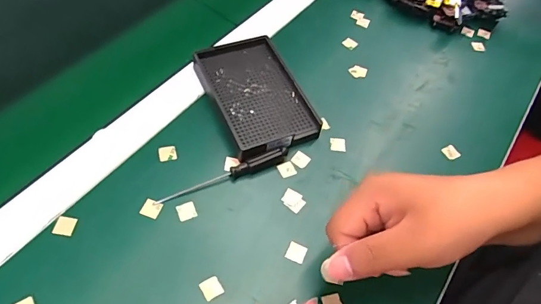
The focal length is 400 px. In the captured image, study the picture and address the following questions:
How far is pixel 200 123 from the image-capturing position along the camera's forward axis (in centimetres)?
41.4

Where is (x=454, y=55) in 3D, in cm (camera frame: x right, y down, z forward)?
(23.7, -12.5, 51.9)

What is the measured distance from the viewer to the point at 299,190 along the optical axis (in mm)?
384

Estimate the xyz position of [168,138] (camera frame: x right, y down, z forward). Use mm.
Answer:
(-101, -13, 398)

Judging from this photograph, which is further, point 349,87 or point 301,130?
point 349,87

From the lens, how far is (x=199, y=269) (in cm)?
33.2

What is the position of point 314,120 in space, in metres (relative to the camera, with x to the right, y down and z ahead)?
(0.045, -0.032, 0.411)

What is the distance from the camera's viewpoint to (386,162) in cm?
41.6

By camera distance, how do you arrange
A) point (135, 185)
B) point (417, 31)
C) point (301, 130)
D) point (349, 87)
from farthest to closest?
point (417, 31) → point (349, 87) → point (301, 130) → point (135, 185)

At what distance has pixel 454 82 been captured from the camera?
1.597ft

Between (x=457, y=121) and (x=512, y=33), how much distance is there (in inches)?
8.90

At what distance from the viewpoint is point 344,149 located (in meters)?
0.415

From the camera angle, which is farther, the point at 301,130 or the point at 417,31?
the point at 417,31

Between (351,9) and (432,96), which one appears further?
(351,9)

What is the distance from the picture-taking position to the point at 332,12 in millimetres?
538

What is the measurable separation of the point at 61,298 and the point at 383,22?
18.76 inches

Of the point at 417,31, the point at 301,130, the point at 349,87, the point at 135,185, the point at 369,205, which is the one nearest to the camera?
the point at 369,205

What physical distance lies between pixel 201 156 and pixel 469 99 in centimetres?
31.9

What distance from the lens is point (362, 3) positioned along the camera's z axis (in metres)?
0.552

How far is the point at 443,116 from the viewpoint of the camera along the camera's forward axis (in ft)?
1.503

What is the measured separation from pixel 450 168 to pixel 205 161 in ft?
0.830

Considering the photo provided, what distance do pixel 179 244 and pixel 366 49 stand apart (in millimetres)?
330

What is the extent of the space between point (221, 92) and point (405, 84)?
0.218 m
